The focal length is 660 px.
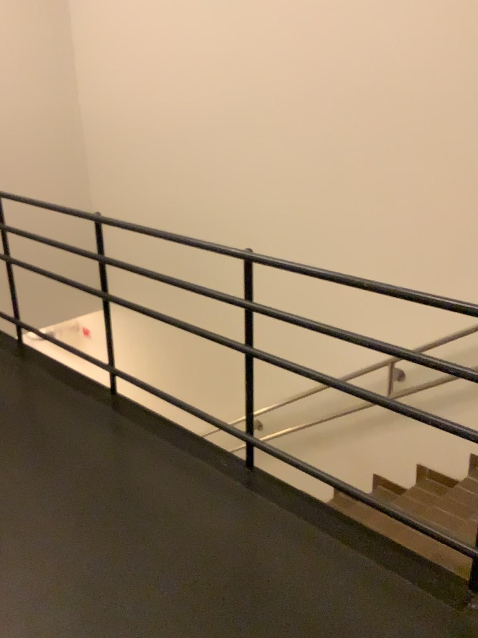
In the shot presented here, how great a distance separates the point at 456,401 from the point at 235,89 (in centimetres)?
207

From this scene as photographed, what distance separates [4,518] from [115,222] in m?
1.26

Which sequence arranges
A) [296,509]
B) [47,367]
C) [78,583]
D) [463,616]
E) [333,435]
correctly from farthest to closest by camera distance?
[333,435], [47,367], [296,509], [78,583], [463,616]

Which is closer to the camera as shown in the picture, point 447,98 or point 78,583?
point 78,583

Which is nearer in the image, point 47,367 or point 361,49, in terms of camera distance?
point 361,49

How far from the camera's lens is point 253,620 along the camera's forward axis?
189cm

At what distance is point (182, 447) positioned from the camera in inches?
109

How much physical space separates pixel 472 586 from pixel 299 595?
51 centimetres

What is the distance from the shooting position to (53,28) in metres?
4.58

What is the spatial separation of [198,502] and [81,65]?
349 centimetres

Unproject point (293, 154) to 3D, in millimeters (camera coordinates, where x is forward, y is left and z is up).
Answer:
(3560, -294, 881)

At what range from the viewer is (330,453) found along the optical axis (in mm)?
4018

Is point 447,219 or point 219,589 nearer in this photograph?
point 219,589

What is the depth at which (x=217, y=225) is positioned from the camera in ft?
13.6

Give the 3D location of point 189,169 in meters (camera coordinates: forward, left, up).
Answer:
(4.19, 0.32, 0.94)

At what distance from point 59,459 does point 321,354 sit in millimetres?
1637

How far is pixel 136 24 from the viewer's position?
4.17 metres

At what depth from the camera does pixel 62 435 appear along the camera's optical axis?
2.88 meters

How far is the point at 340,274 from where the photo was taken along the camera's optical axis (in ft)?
6.85

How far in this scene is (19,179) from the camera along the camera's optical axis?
15.2 ft

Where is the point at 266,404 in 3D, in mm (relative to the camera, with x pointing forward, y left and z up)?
(4244, -174, -548)

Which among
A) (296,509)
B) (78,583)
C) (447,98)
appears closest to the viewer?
(78,583)

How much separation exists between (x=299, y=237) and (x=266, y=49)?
3.29 ft
